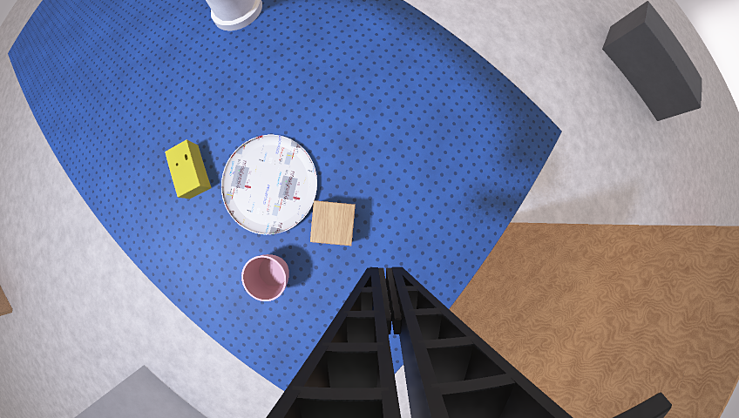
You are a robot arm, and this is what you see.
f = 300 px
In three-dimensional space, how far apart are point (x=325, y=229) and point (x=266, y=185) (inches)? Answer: 4.6 inches
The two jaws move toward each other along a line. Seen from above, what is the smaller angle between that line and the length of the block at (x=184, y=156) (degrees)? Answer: 67°
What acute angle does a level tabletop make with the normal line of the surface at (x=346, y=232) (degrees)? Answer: 90°
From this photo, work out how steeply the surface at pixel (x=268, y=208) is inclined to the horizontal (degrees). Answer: 0°
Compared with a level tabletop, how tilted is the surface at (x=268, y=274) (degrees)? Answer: 0°
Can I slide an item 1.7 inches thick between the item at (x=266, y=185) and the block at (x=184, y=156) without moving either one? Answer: no
